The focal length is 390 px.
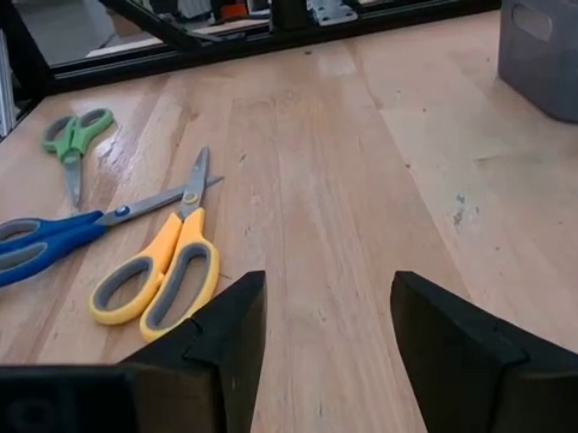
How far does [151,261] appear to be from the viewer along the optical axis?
9.58 inches

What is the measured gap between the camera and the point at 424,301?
0.275 feet

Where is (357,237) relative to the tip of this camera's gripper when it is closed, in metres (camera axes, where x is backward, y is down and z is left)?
(-0.135, -0.006, -0.032)

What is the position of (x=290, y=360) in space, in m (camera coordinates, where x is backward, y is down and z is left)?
(-0.191, 0.071, -0.001)

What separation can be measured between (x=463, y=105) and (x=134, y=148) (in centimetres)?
30.6

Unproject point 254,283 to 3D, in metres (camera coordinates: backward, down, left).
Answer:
(-0.096, 0.016, 0.008)

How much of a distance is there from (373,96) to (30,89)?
45.2 centimetres

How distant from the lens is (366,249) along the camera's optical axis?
9.24 inches

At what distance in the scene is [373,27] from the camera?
0.505 m

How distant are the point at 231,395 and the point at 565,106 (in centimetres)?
32.7

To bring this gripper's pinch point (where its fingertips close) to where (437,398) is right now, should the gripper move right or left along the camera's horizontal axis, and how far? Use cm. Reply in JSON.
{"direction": "right", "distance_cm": 2.0}

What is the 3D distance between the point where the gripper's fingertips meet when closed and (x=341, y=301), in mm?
106

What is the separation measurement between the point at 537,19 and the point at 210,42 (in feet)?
1.247

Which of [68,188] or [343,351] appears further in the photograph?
[68,188]

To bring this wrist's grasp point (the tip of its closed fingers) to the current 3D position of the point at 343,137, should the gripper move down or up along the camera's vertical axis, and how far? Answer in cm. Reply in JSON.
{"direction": "up", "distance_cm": 8.6}

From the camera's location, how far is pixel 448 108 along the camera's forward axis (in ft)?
1.112

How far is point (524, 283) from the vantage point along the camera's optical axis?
0.660ft

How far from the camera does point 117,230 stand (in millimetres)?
287

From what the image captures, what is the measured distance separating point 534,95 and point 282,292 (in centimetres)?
26.5

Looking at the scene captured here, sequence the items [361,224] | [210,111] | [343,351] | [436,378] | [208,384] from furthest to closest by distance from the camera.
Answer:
1. [210,111]
2. [361,224]
3. [343,351]
4. [436,378]
5. [208,384]

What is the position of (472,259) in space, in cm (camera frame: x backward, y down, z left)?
(-21.7, 2.4, -10.3)

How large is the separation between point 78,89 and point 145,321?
45.1cm

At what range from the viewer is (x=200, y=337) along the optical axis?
0.067m

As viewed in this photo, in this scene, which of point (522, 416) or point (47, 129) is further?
point (47, 129)

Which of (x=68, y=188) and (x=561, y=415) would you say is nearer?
(x=561, y=415)

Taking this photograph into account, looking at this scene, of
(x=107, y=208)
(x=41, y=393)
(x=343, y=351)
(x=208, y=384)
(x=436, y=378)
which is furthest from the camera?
(x=107, y=208)

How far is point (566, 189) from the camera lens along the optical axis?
24.5 centimetres
